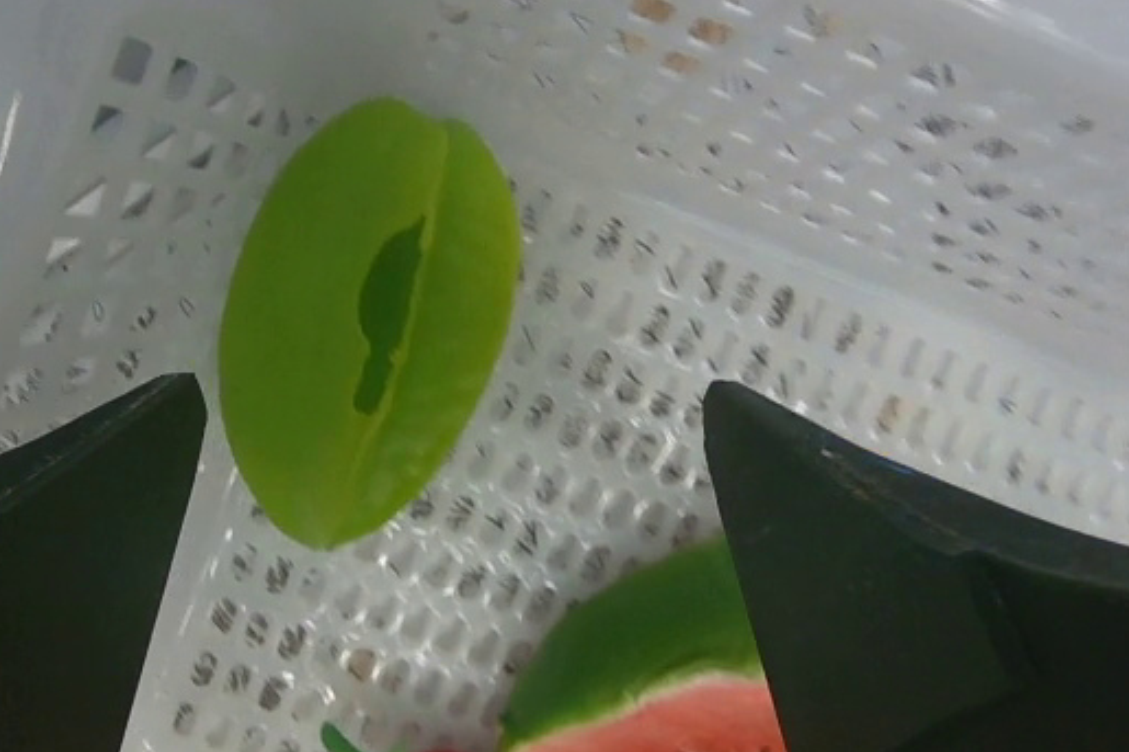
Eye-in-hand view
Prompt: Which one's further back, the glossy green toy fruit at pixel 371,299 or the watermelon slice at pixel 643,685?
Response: watermelon slice

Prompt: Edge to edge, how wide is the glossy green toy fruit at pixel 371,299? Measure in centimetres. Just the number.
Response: 5.5

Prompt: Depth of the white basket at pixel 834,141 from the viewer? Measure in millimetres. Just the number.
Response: 157

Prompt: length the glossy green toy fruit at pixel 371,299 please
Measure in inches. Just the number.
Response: 3.5

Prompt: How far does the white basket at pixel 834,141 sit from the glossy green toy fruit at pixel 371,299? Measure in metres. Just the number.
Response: 0.091

